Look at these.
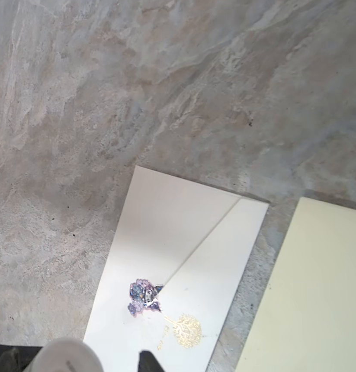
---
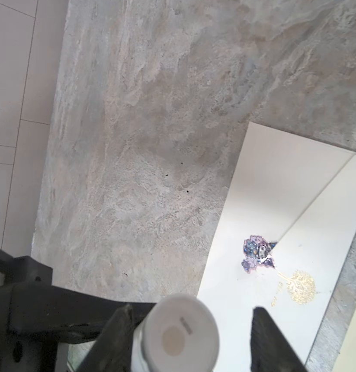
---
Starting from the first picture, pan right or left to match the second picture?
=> left
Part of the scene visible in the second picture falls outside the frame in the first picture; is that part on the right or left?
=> left
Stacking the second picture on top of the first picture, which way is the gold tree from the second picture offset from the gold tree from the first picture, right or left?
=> right
